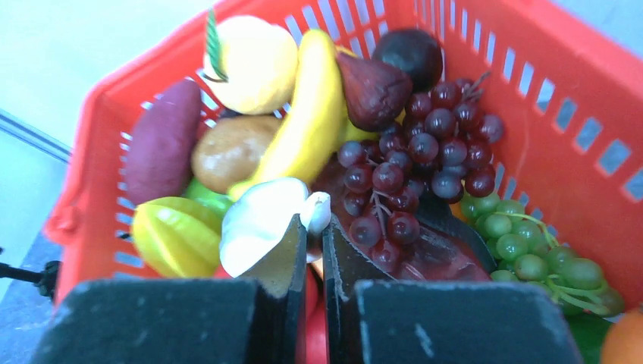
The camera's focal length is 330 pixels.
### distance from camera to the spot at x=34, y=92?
57.6 centimetres

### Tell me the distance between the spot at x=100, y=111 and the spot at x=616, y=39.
51.0 centimetres

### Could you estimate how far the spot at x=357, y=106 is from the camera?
23.2 centimetres

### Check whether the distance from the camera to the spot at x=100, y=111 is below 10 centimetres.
no

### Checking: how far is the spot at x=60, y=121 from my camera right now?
65.0 centimetres

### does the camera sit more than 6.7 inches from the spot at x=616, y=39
yes

